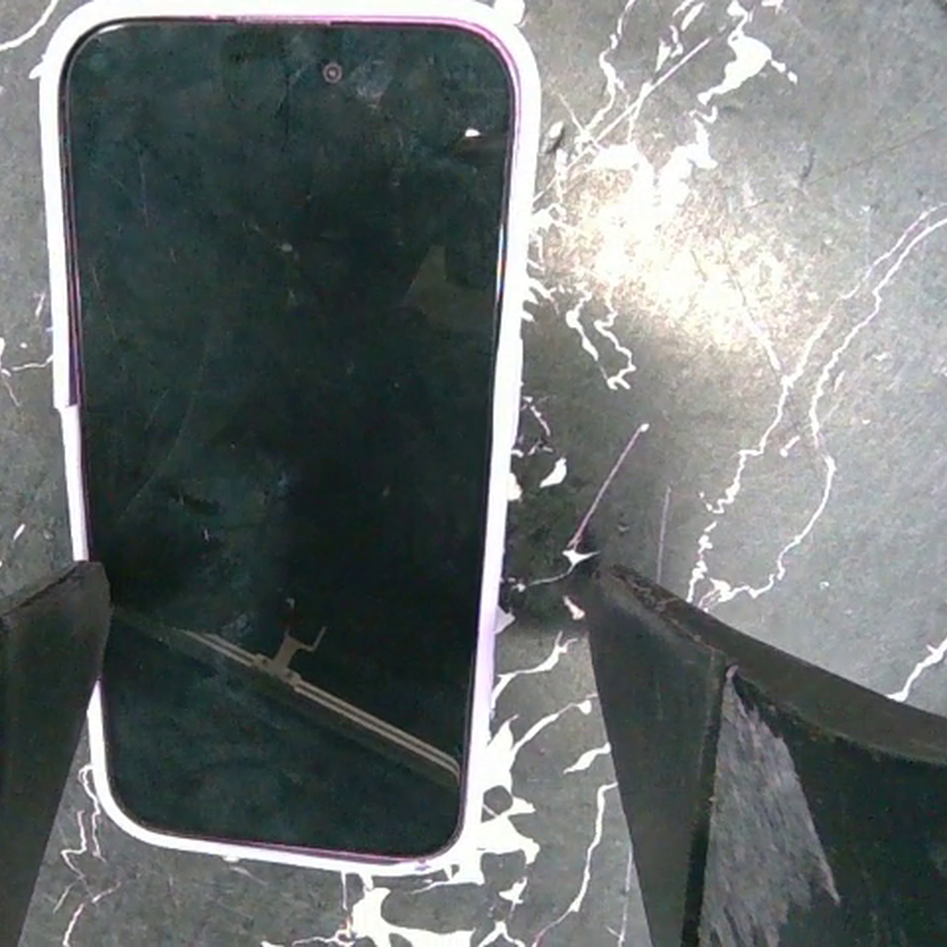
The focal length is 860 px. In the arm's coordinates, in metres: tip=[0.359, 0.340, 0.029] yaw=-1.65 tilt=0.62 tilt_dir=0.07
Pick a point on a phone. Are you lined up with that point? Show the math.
Phone: pixel (291, 143)
Where the gripper would land if lowered vertically: (343, 583)
Offset right in the image ≈ -0.006 m
Offset up in the image ≈ 0.072 m
Image right, in the arm's axes = (cos(yaw), sin(yaw)) = (cos(-1.65), sin(-1.65)) = (-0.079, -0.997)
Image up, in the arm's axes = (-sin(yaw), cos(yaw)) = (0.997, -0.079)
Move = offset right * image right + offset up * image up = -0.006 * (-0.079, -0.997) + 0.072 * (0.997, -0.079) = (0.072, 0.000) m
Goal = tip + move = (0.359, 0.340) + (0.072, 0.000) = (0.431, 0.340) m
Distance to move = sqrt(0.072^2 + 0.000^2) = 0.072 m
Lined up (within 0.02 m)? 0.072 >= 0.02, so no
